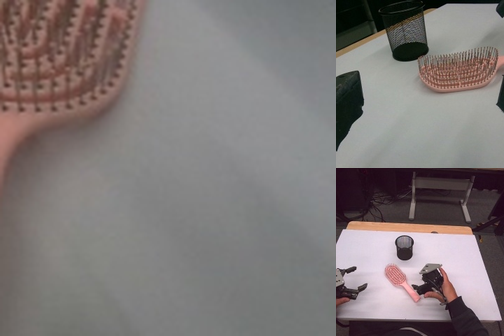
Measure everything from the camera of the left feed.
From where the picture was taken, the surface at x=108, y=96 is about 18 centimetres away.
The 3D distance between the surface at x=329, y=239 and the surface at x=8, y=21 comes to 13 centimetres.
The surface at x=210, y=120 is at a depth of 19 centimetres.
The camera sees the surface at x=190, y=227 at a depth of 17 centimetres.
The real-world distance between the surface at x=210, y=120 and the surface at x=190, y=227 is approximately 4 centimetres.
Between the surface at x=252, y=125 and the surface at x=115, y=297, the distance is 8 centimetres.
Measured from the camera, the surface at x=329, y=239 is 17 centimetres away.
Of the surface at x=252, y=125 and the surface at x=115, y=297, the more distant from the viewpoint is the surface at x=252, y=125.
